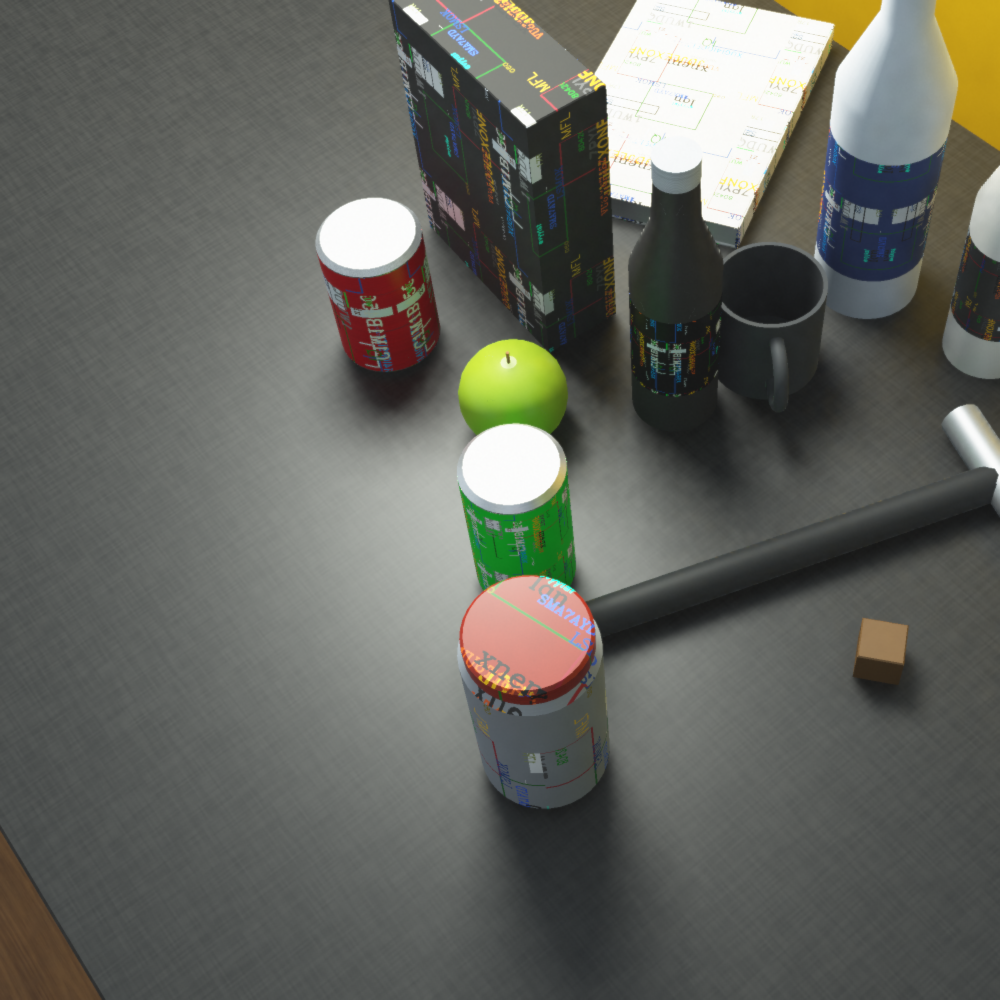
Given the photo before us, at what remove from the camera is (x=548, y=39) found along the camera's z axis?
0.957 meters

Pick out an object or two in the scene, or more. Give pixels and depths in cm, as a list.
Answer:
- book (709, 99): 119.5 cm
- can (517, 505): 87.5 cm

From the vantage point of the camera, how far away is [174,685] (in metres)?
0.968

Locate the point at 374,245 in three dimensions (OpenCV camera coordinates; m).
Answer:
(-0.085, -0.173, 1.018)

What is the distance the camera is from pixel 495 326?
111.2 centimetres

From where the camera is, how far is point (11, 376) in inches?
44.44

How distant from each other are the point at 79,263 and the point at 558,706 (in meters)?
0.618

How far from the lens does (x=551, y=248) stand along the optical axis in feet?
3.313

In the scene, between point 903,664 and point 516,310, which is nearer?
point 903,664

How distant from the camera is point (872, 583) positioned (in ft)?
3.158

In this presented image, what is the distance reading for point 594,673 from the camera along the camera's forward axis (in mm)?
796

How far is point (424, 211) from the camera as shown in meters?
1.186

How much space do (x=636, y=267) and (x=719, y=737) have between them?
29.5 centimetres

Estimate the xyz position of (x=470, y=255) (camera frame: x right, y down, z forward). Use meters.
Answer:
(-0.022, -0.184, 1.129)

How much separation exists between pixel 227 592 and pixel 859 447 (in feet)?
1.443

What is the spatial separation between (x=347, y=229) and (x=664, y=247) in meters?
0.239

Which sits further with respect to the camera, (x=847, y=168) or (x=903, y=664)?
(x=847, y=168)

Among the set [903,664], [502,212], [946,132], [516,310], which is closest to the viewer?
[903,664]
